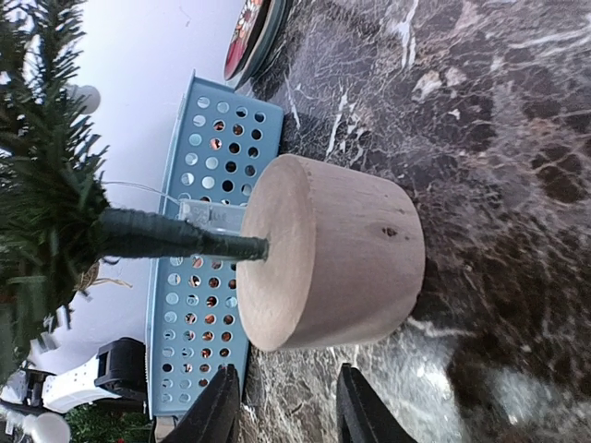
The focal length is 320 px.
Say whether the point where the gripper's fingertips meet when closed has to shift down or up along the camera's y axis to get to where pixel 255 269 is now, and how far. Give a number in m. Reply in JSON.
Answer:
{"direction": "up", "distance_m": 0.033}

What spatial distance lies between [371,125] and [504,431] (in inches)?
5.55

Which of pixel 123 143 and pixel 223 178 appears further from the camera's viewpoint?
pixel 123 143

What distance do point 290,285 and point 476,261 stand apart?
0.199 ft

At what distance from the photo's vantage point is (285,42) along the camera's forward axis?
29.1 centimetres

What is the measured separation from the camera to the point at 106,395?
1.234ft

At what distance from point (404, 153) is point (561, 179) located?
0.07 m

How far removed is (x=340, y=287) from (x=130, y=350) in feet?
1.38

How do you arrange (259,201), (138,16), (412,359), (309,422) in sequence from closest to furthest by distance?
(412,359) → (259,201) → (309,422) → (138,16)

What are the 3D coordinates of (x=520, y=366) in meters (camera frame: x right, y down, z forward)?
(0.066, 0.041, 0.066)

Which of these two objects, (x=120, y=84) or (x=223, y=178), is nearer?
(x=223, y=178)

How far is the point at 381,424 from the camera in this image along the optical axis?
6.1cm

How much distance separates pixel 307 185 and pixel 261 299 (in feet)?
0.16

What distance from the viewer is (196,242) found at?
0.312 feet

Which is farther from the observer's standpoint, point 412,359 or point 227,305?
point 227,305

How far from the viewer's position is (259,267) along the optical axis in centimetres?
12.2

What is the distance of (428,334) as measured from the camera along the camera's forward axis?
0.10 m

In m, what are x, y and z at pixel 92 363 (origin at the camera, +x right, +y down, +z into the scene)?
(-0.299, 0.218, 0.391)

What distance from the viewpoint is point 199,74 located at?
0.58 metres

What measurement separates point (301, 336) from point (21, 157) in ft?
0.36

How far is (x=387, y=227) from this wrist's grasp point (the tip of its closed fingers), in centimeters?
6.1

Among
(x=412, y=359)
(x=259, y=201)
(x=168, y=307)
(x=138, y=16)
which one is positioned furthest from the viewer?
(x=138, y=16)

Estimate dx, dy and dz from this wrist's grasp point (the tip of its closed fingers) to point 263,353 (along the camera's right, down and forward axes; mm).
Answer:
(-18, 50, 135)

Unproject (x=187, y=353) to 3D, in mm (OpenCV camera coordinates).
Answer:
(-78, 103, 225)

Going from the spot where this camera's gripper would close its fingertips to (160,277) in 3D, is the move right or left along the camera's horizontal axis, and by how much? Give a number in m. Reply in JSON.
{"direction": "left", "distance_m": 0.090}

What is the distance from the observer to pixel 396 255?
0.10m

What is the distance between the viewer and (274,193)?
0.386ft
